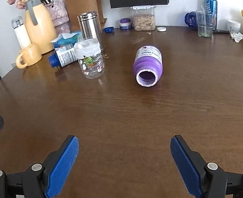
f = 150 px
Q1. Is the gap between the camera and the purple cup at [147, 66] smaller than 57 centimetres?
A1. yes

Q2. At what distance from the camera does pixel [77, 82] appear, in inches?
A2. 14.8 inches

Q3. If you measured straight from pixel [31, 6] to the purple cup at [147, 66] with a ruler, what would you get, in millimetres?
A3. 575 millimetres

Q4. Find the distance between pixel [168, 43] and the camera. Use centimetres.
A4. 47.5 centimetres

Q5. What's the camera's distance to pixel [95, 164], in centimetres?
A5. 20.1 centimetres

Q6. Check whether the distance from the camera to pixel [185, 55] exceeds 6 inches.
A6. yes

